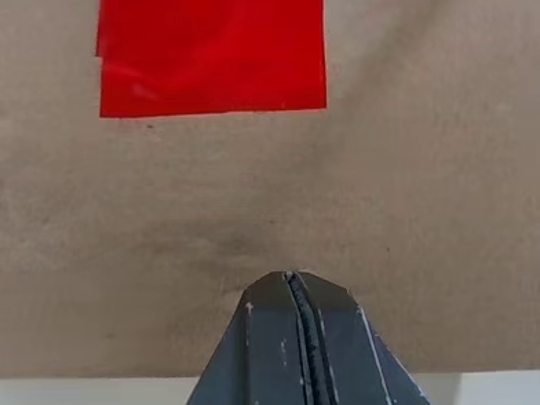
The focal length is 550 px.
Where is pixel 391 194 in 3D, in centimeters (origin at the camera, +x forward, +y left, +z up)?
(10.9, -2.4, 0.1)

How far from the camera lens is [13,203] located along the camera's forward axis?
10.6cm

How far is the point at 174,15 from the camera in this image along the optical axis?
0.12 m

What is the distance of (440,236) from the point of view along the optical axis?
108mm

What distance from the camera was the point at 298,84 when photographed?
115 mm

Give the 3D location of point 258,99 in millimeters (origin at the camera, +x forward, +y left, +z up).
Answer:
(114, 2, 21)

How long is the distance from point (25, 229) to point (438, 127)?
85mm

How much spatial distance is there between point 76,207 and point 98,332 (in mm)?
25

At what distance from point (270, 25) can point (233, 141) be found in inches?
1.04

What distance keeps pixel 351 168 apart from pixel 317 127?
0.44 inches

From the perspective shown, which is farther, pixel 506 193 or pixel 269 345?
pixel 506 193

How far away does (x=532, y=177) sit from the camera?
11.4 centimetres

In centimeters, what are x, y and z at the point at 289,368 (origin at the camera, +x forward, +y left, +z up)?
(6.6, -0.2, -2.1)

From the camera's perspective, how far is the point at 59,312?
0.10 meters

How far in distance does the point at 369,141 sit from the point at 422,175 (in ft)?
0.04

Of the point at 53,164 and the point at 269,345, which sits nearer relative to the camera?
the point at 269,345

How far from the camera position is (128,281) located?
0.336ft

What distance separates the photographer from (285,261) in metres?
0.10

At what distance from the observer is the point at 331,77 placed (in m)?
0.12

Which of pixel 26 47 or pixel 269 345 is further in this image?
pixel 26 47
